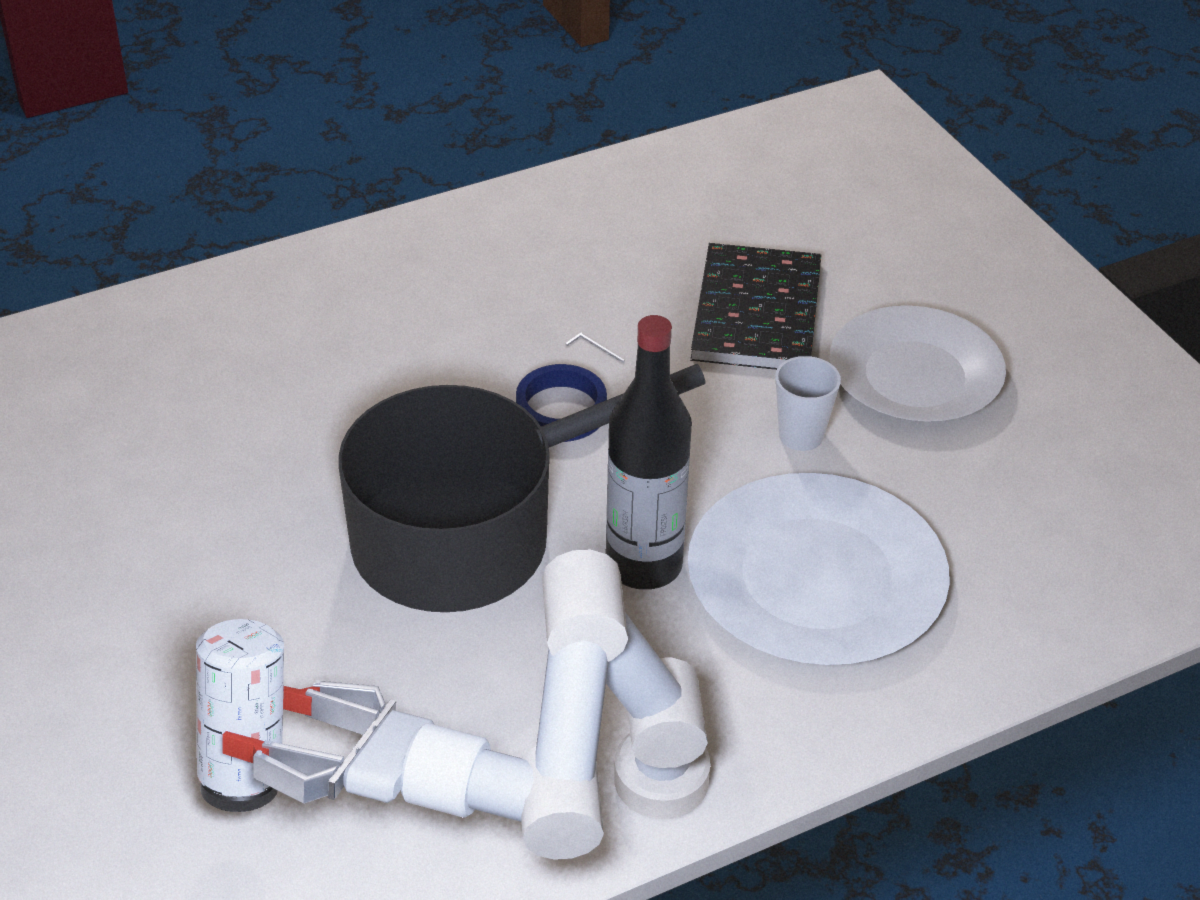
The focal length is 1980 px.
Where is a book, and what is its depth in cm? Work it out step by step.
Location: (756, 306)
Edges: (699, 301), (815, 313)
Apparent size = √((815 − 699)² + (313 − 301)²) = 117 px
True size ≈ 12.8 cm
Distance = focal length × true size ÷ apparent size = 1980 × 12.8 ÷ 117 = 216.6 cm
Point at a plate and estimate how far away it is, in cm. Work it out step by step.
Location: (818, 568)
Edges: (689, 569), (948, 569)
Apparent size = 948 − 689 = 259 px
True size ≈ 25.1 cm
Distance = focal length × true size ÷ apparent size = 1980 × 25.1 ÷ 259 = 191.9 cm
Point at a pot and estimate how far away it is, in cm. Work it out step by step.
Location: (455, 484)
Edges: (471, 609), (482, 389)
Apparent size = √((482 − 471)² + (609 − 389)²) = 220 px
True size ≈ 22.2 cm
Distance = focal length × true size ÷ apparent size = 1980 × 22.2 ÷ 220 = 199.8 cm
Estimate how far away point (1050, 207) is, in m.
3.404
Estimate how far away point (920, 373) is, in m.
2.139
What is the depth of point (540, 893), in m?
1.661
